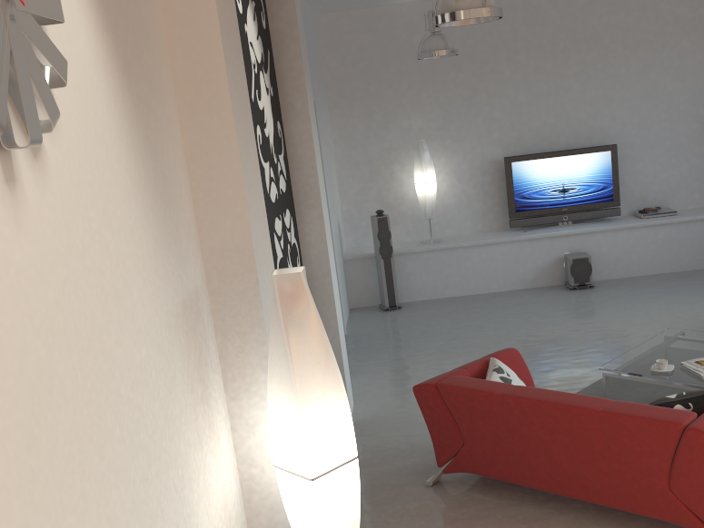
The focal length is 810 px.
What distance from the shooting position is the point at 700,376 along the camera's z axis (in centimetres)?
530

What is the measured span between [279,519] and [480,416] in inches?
60.6

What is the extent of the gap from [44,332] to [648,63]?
9353mm

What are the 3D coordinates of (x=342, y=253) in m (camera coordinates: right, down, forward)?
(-0.12, -0.12, 9.55)

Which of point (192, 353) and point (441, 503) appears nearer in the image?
point (192, 353)

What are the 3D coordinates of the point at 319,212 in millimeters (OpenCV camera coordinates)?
(-235, -371, 5863)

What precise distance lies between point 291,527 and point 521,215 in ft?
23.5

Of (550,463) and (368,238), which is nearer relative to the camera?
(550,463)

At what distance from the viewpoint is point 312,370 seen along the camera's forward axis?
283 centimetres

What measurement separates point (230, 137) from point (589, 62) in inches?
304

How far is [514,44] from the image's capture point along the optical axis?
382 inches

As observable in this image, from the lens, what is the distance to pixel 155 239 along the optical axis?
8.38ft

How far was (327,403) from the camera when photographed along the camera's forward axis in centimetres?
286

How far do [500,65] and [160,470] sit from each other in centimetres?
834

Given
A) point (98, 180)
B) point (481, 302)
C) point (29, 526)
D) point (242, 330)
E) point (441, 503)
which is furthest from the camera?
point (481, 302)

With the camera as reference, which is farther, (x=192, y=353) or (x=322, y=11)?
(x=322, y=11)

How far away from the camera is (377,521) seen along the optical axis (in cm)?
459

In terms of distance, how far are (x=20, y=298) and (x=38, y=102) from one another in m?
0.47

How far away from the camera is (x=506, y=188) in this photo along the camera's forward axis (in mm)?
10030

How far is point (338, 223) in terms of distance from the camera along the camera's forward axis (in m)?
9.53

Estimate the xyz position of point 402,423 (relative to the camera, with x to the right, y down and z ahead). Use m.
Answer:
(0.38, 1.19, 5.98)

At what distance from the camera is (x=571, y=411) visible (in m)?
3.99

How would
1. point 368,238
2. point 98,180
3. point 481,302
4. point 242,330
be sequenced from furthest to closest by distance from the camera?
point 368,238 > point 481,302 > point 242,330 > point 98,180
